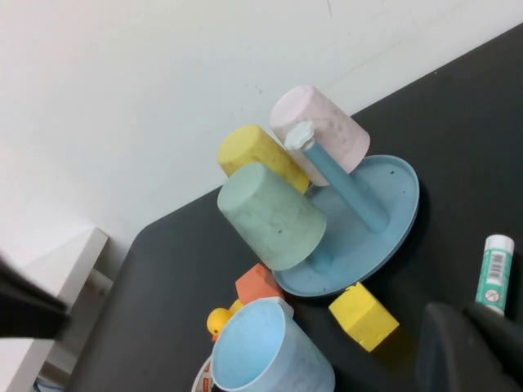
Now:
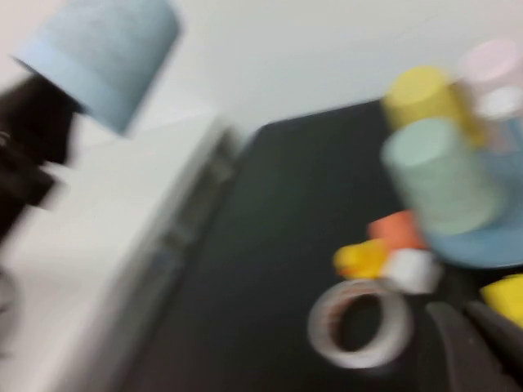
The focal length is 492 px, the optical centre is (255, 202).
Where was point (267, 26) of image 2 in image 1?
[116, 134]
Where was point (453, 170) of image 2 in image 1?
[269, 203]
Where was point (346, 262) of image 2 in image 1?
[214, 325]
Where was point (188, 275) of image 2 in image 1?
out of view
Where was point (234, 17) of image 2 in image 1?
[83, 132]
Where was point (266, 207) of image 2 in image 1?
[146, 302]
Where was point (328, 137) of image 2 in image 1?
[195, 222]
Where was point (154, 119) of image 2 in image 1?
[30, 251]
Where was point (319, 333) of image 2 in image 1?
out of view
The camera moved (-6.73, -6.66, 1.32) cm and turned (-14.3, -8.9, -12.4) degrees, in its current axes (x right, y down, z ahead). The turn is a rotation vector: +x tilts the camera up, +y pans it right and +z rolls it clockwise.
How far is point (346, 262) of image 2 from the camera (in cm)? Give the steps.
Match in image 1: (214, 325)
Lens distortion: small
With the camera's turn undone = (214, 325) rotated by (14.3, 8.9, 12.4) degrees = (279, 197)
Shift in x = 279 − 346 = -67 px
Pixels from centre = 279 − 255 = 24 px
Depth = (focal length × move right − pixels from centre × move ahead) / shift = (492 × (-6.73) − 24 × 1.32) / (-67) = (-3311.16 − 31.68) / (-67) = -3342.84 / (-67) = 49.9 cm
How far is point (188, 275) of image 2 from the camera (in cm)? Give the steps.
Match in image 1: out of view, so can't triangulate
Depth ≈ 72.7 cm
